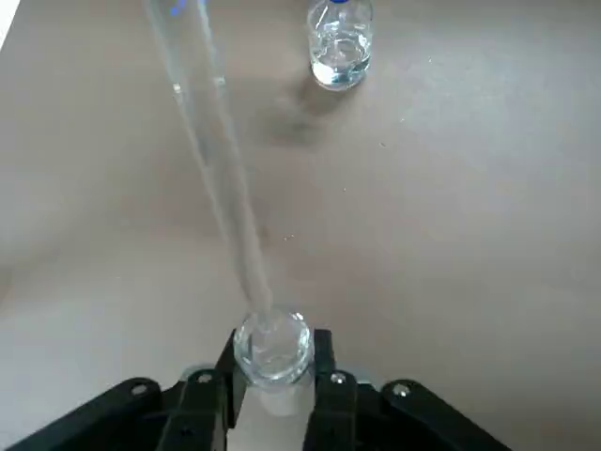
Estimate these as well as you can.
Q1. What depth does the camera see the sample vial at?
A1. Around 0.122 metres

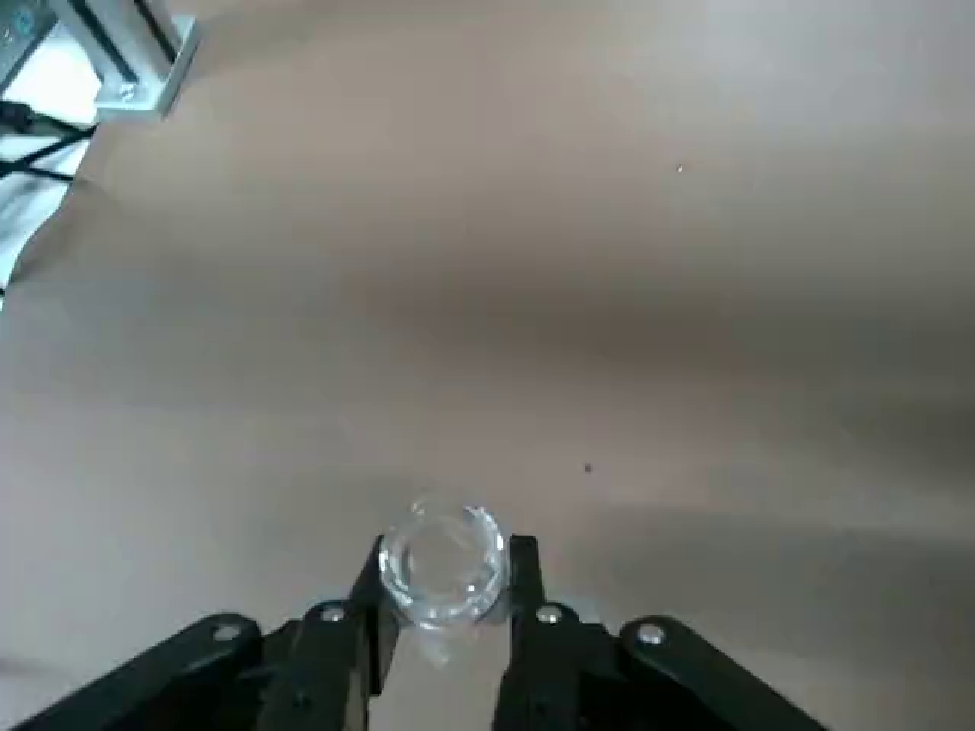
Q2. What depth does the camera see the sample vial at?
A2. Around 0.130 metres

